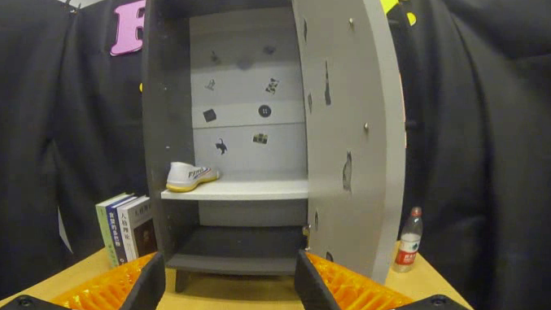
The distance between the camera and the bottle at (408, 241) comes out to 32.2 cm.
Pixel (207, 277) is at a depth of 36.7 cm.
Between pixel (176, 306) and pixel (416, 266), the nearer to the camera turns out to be pixel (176, 306).
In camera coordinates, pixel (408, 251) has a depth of 32.1 cm.
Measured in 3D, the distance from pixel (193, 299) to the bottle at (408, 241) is 31.3 cm.
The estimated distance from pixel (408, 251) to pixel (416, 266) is 6.2 cm.
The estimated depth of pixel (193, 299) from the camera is 31.2 cm.
